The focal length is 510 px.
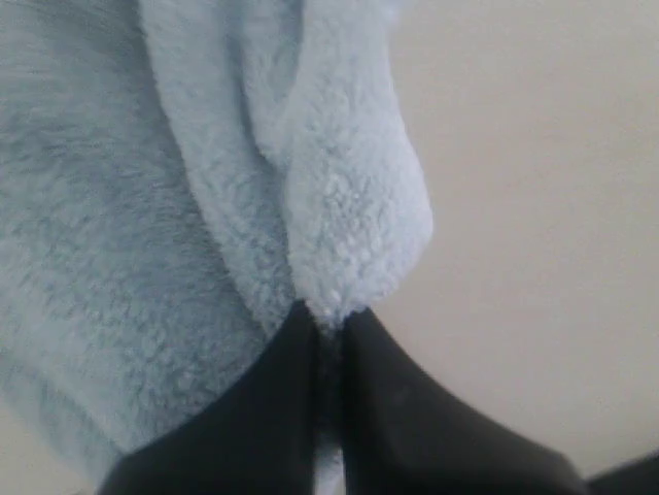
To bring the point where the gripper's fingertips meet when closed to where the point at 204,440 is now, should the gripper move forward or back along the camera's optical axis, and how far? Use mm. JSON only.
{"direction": "back", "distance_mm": 59}

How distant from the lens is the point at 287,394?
0.246 feet

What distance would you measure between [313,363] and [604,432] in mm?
239

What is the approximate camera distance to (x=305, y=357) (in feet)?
0.29

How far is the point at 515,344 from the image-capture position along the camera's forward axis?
241 millimetres

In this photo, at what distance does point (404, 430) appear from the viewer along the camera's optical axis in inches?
2.51

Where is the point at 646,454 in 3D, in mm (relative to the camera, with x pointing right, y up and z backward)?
(165, -119, -265)

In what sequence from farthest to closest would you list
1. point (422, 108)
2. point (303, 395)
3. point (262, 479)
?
point (422, 108) > point (303, 395) > point (262, 479)

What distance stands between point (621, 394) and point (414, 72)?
19.0cm

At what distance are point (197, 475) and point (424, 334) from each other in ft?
0.63

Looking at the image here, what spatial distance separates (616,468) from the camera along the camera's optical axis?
0.867 ft

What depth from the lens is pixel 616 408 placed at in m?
0.26

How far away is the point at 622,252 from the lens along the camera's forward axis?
239mm

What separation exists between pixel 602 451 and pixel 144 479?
0.912 feet

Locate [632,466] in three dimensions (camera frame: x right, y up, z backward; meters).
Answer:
(0.159, -0.126, -0.266)

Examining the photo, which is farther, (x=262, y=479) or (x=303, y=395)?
(x=303, y=395)

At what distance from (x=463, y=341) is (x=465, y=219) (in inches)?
2.29

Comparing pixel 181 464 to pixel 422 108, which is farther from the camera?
pixel 422 108

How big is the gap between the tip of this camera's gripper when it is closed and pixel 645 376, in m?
0.21

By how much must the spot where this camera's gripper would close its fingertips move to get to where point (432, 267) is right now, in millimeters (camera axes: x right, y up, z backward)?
(46, 13, -107)

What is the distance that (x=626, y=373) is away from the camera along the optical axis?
0.831ft

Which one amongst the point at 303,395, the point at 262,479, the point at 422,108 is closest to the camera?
the point at 262,479

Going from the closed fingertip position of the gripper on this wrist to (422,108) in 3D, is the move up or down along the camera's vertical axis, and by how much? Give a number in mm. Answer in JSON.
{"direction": "up", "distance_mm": 80}

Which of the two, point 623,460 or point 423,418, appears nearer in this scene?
point 423,418

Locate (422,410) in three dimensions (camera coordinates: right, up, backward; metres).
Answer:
(0.013, -0.025, -0.070)

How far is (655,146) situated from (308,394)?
8.81 inches

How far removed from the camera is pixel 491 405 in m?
0.25
